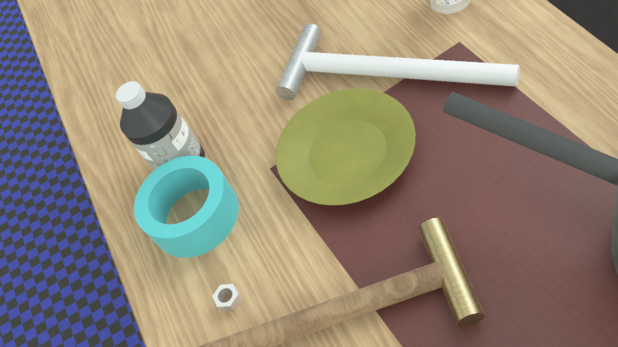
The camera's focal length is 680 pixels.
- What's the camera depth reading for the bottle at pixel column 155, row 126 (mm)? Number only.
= 773
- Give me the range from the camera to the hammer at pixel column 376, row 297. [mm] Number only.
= 665
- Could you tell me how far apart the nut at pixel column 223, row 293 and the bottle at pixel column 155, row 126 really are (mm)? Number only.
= 205
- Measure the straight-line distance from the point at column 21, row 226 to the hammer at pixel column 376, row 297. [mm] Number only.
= 1526
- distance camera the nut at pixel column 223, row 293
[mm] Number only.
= 738
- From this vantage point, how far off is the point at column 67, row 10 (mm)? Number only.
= 1132
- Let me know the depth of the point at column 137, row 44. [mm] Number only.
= 1030
